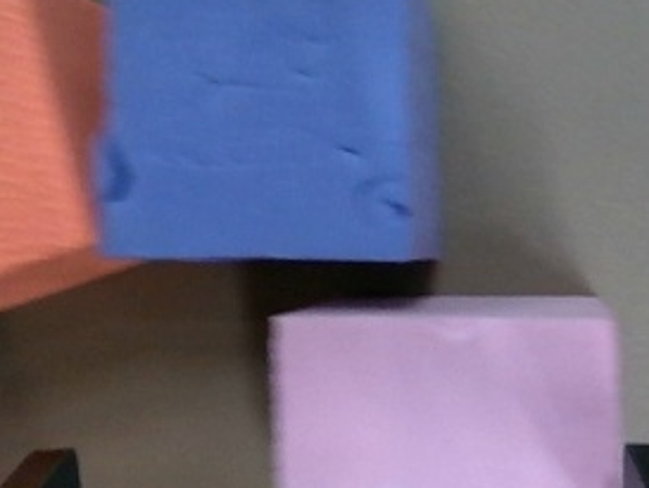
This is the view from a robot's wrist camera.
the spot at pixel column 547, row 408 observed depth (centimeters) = 16
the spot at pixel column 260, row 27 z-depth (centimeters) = 16
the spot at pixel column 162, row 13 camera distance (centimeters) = 17
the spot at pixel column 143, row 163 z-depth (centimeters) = 17
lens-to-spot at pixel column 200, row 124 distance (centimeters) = 17
